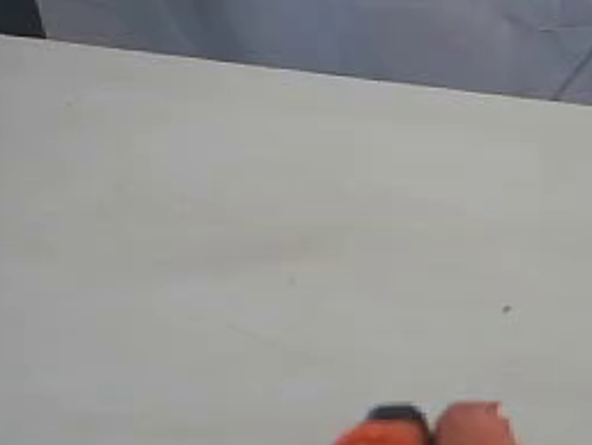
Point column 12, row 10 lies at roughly 96.8 centimetres from the camera.
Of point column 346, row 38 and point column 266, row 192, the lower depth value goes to point column 266, row 192.
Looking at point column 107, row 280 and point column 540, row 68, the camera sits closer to point column 107, row 280.
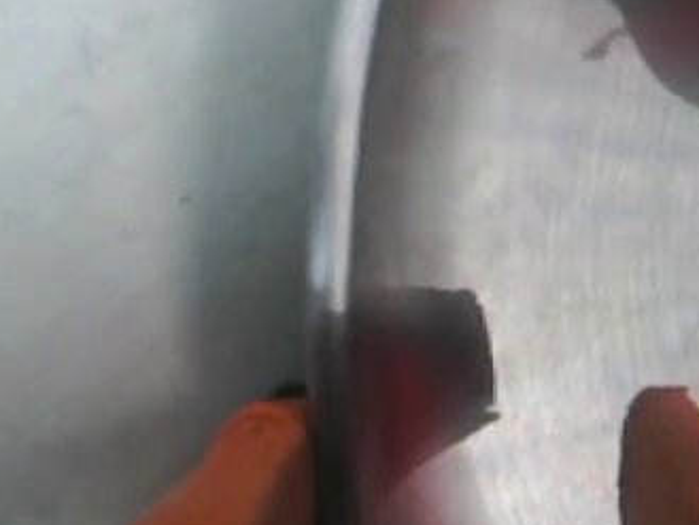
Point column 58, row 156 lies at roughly 10.4 centimetres from the camera.
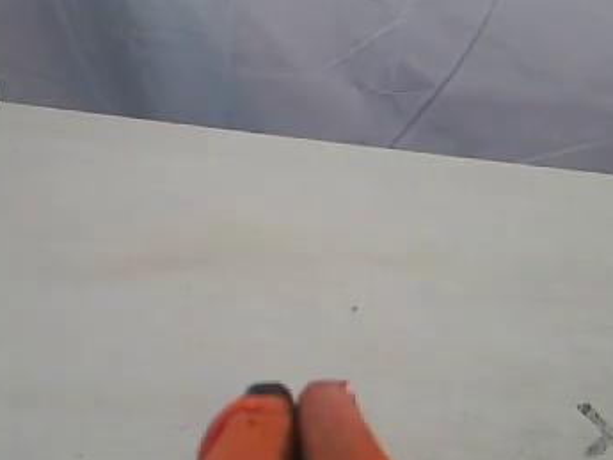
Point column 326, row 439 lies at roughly 9.8 centimetres from the camera.
